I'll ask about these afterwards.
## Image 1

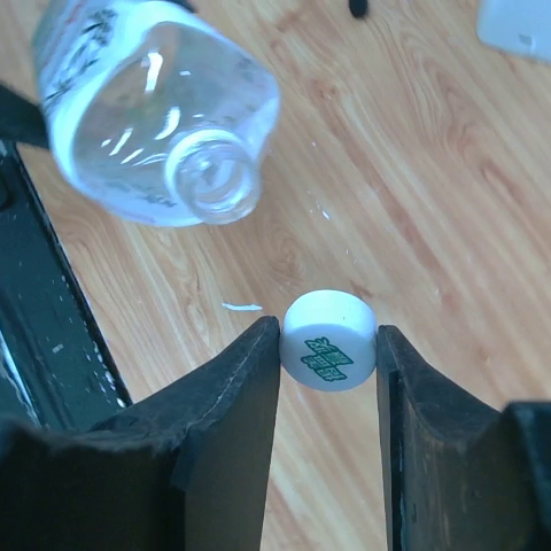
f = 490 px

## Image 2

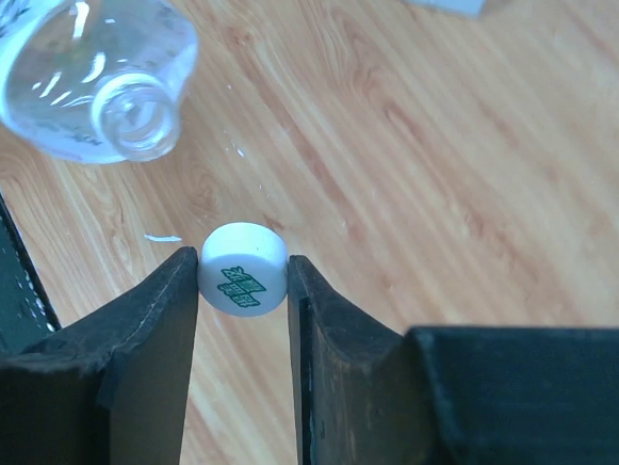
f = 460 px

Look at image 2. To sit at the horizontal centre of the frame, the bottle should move right.
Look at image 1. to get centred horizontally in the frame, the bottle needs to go right.
